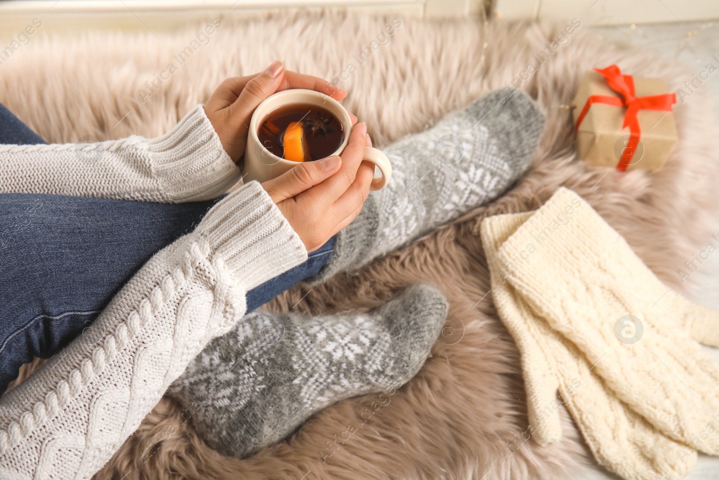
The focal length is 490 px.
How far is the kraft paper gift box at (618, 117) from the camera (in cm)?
87.9
